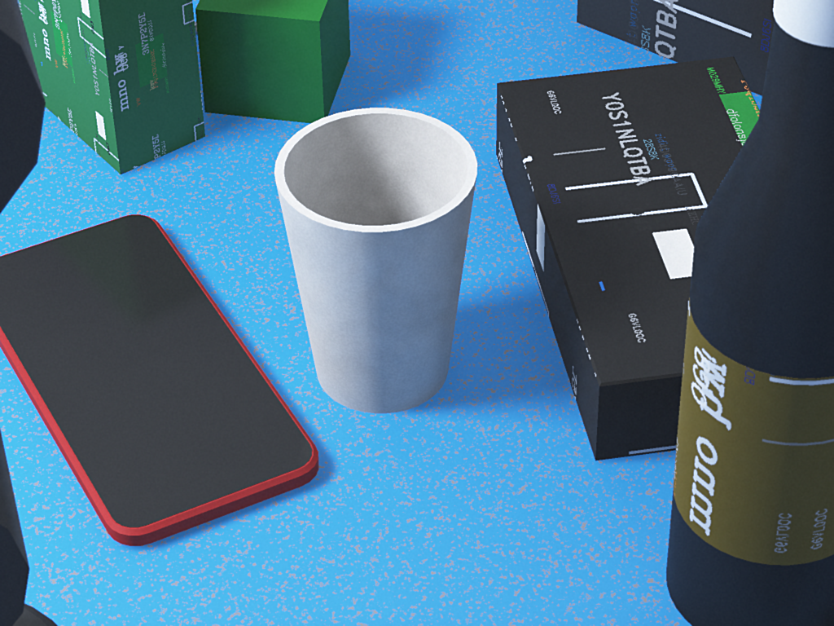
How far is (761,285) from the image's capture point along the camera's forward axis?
60.9 cm

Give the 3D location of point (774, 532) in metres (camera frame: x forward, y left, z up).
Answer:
(0.663, -0.104, -0.064)

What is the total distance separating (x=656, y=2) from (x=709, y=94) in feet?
0.261

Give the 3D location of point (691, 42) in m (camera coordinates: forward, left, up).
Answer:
(0.924, -0.112, 0.110)

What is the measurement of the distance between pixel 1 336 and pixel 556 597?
22.5 cm

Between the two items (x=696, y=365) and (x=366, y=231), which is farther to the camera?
(x=366, y=231)

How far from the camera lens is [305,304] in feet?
2.501

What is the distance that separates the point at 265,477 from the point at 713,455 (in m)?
0.164

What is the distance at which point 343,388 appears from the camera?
777mm

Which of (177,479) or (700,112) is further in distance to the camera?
(700,112)

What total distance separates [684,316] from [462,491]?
95mm

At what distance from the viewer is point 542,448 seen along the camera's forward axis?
76.7 centimetres

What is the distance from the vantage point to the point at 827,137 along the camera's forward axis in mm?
587

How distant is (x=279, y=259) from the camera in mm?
844

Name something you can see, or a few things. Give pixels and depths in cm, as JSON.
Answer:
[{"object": "phone", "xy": [145, 381], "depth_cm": 78.3}]

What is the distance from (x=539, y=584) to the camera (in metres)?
0.721

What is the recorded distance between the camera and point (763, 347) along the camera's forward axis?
0.619 m

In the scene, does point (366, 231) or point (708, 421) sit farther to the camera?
point (366, 231)
